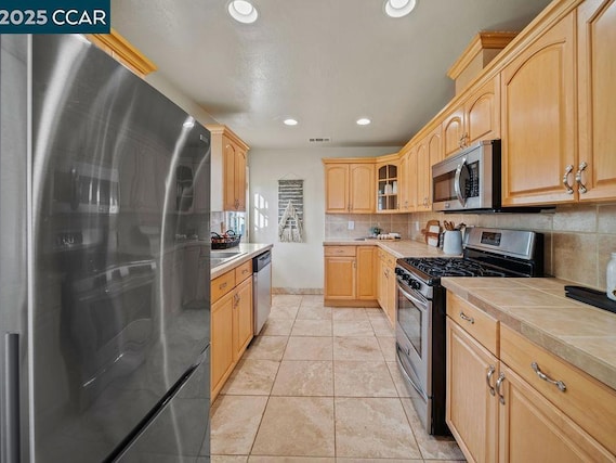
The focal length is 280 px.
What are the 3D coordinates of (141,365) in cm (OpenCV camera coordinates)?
(-45, 37, 78)

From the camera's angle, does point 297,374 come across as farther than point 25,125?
Yes

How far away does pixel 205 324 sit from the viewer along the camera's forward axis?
119 cm

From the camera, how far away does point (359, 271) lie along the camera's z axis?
3886 mm

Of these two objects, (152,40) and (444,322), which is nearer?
(444,322)

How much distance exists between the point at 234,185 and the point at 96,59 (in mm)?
2630

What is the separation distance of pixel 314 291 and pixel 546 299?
375 centimetres

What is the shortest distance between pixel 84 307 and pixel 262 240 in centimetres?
413

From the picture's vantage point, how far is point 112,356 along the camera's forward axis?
0.68 meters

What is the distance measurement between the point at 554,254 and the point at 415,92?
1.86m

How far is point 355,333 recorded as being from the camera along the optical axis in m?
3.02

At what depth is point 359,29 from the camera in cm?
172

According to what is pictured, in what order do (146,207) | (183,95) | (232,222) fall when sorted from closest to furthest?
(146,207)
(183,95)
(232,222)

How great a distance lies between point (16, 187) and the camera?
1.58ft

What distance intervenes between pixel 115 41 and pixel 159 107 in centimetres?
94

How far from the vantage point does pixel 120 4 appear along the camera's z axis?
1565mm

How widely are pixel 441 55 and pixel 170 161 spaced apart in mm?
2069

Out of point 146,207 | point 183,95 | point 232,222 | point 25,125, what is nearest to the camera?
point 25,125

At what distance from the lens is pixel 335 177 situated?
4.28 m

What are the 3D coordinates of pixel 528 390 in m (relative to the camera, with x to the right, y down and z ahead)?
(0.74, 0.53, 0.88)

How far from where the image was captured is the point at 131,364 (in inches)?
29.4

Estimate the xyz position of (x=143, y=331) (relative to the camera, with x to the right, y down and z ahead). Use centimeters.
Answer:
(-45, 28, 79)

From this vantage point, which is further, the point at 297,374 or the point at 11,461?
the point at 297,374
